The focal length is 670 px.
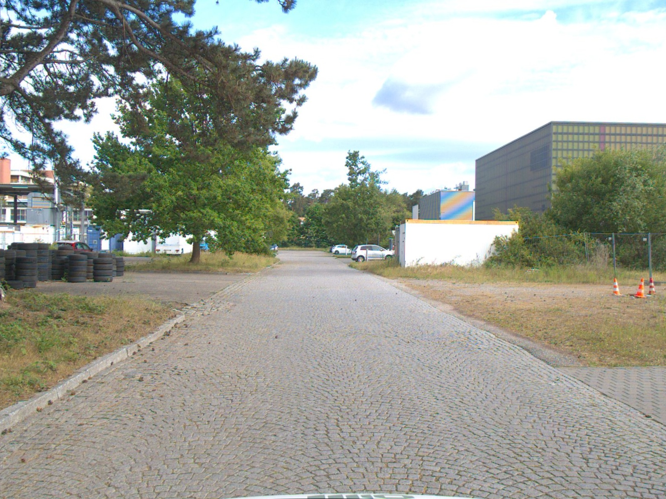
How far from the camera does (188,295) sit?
19.0 meters

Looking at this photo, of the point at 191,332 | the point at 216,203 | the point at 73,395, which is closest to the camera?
the point at 73,395

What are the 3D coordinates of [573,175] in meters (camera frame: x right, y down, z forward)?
(14.35, -4.22, 40.23)

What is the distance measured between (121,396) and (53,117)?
1064 centimetres

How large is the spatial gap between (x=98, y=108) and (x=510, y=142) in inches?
1874

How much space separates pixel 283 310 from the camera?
51.3ft

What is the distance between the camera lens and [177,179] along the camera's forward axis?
33.5 m

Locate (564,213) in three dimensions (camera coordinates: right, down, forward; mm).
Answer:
(13068, -1972, 38146)

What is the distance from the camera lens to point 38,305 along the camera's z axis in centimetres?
1095

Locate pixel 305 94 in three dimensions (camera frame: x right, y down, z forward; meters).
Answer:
(-0.64, -3.46, 15.68)

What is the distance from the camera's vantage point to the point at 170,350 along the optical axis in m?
9.76

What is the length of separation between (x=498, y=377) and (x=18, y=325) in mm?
6548

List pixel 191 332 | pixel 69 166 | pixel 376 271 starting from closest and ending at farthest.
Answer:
pixel 191 332, pixel 69 166, pixel 376 271

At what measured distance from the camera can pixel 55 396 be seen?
6.65 metres

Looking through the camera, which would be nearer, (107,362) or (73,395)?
(73,395)

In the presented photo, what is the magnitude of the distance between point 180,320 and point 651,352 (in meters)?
8.20

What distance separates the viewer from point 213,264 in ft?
123

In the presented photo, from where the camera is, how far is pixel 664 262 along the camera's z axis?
33523 mm

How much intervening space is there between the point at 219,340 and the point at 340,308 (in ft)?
19.0

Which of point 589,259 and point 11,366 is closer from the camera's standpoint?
point 11,366

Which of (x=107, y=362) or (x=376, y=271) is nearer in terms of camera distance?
(x=107, y=362)

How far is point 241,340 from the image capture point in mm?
10837

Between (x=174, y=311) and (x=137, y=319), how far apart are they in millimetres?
2012
